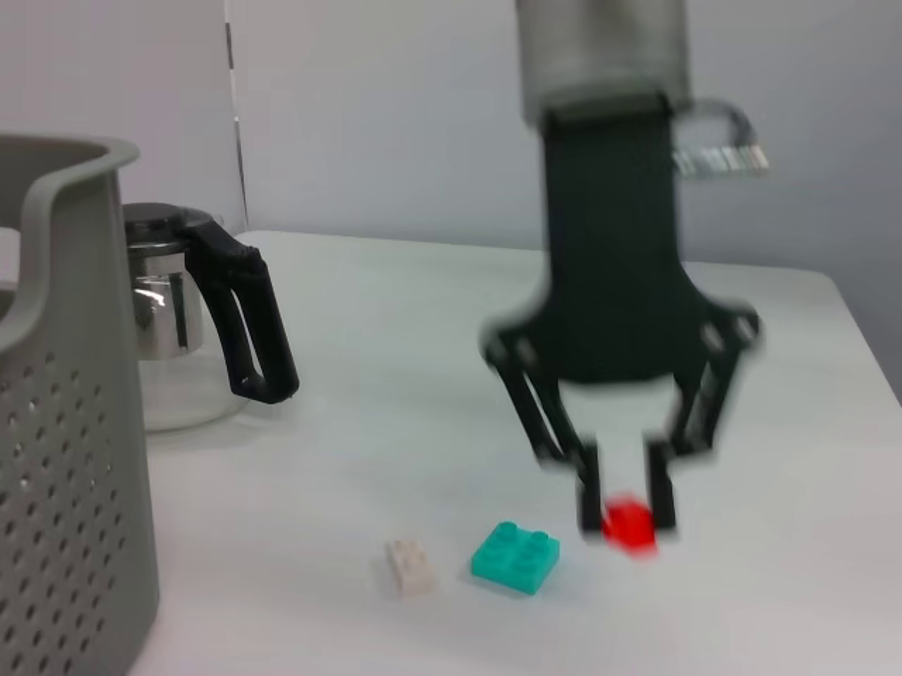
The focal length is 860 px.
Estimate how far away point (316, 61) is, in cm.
82.0
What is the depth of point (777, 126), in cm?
75.8
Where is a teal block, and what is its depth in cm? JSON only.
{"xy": [517, 556], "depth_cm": 38.1}
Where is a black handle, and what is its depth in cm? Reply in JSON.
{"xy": [227, 268], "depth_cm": 45.9}
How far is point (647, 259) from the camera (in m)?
0.290
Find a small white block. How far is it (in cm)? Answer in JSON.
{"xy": [415, 576], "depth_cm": 37.0}
